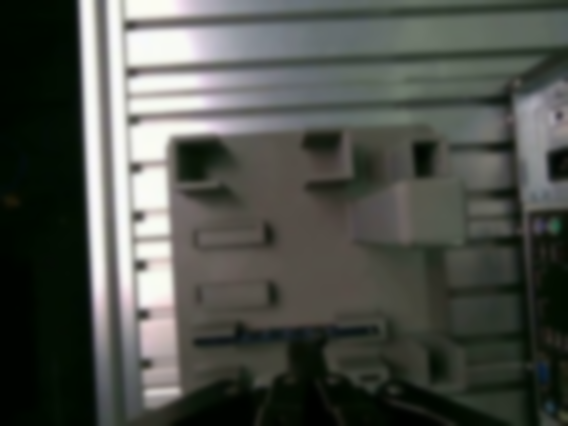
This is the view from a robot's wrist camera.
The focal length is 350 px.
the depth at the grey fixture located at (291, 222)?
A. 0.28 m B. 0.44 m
A.

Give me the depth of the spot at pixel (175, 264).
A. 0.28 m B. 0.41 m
A.

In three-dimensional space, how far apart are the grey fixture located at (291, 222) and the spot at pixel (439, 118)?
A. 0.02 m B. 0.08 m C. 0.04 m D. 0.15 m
D.

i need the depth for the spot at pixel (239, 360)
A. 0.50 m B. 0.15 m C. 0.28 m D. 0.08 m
C.

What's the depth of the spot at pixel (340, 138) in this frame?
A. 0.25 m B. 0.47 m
A.

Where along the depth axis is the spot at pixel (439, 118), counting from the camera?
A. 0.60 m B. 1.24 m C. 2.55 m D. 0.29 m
D.

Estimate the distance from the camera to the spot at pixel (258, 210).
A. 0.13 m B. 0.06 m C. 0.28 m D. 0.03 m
C.

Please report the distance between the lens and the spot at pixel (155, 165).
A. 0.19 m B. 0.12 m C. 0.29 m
C.

